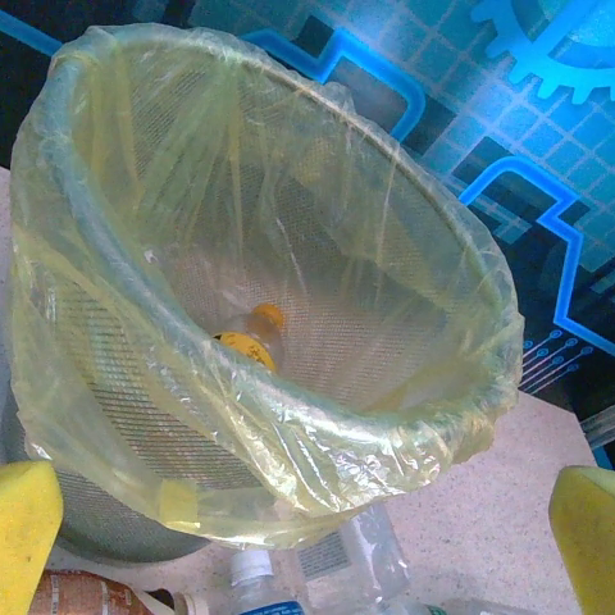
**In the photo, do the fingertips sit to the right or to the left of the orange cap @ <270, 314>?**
right

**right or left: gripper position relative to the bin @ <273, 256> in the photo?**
right

